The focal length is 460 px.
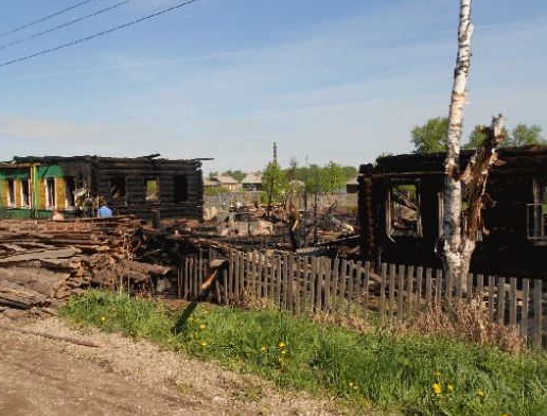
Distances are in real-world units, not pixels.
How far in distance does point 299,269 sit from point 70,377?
13.6 feet

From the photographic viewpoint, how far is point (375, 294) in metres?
10.0

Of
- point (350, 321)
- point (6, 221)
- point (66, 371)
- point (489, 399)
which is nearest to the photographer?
point (489, 399)

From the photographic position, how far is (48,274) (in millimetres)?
9759

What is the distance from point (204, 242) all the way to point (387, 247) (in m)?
5.53

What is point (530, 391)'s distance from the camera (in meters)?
5.21

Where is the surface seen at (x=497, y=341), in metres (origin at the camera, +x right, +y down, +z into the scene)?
(3.22, 1.91, 6.74)

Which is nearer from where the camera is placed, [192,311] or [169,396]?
[169,396]

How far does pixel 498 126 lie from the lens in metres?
7.60

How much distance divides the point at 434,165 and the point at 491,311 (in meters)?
5.93

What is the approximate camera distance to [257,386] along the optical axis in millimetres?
5730

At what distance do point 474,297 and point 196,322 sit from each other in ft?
14.4

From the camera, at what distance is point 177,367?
6371 mm

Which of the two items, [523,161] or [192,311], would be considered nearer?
[192,311]

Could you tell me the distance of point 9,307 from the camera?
9.37 metres

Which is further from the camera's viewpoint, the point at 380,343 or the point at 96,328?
the point at 96,328

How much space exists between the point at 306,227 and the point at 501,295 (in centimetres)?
1820

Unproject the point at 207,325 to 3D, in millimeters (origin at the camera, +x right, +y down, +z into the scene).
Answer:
(-1081, 1907, 7452)

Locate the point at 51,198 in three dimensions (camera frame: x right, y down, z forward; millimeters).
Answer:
(-10962, -441, 22283)

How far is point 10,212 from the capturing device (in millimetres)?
24284

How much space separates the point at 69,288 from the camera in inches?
384

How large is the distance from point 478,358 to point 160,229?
8.13 metres

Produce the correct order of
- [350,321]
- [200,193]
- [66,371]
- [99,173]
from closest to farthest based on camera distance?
[66,371] → [350,321] → [99,173] → [200,193]
